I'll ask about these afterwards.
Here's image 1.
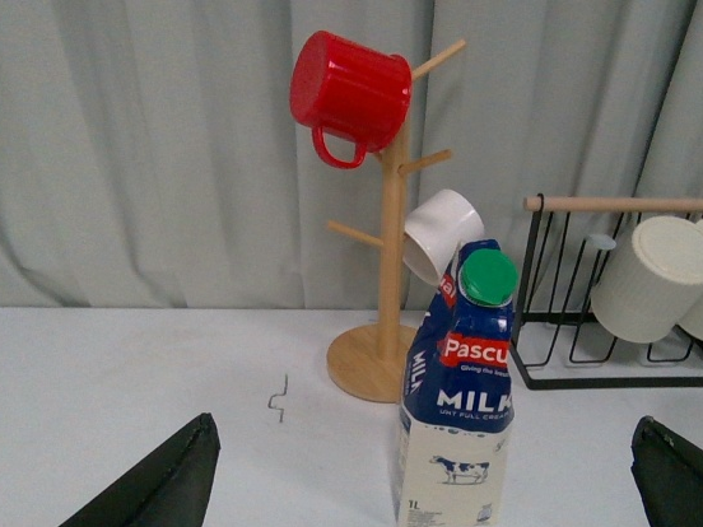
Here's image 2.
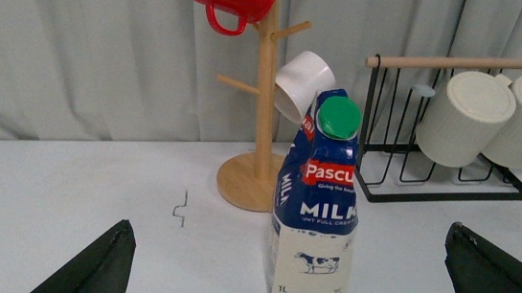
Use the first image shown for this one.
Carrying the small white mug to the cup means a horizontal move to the left in the frame.
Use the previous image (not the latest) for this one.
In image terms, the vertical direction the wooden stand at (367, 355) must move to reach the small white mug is up.
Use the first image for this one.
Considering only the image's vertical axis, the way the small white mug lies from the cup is down.
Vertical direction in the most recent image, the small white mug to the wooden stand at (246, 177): down.
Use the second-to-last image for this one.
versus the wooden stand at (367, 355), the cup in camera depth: closer
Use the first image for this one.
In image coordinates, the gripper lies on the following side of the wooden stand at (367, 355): right.
